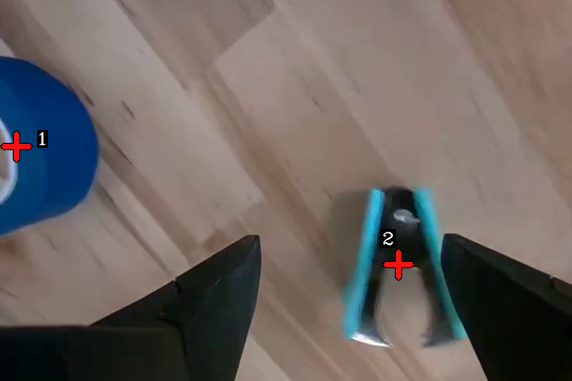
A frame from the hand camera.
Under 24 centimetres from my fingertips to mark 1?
Yes.

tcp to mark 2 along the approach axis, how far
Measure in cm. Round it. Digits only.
1

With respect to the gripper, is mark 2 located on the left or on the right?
right

